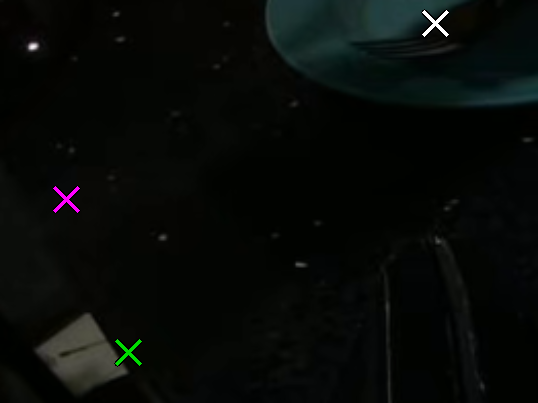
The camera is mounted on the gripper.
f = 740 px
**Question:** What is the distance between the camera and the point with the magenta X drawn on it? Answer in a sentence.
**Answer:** In this image, the depth of the point with the magenta X drawn on it is roughly 29 cm.

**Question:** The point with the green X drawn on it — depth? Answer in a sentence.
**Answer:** The range from the camera to the point with the green X drawn on it is 22 cm.

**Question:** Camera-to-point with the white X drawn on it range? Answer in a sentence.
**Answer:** In this image, the depth of the point with the white X drawn on it is roughly 27 cm.

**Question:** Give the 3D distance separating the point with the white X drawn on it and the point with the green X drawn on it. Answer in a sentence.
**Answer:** The estimated distance from the point with the green X drawn on it to the point with the white X drawn on it is 16 cm.

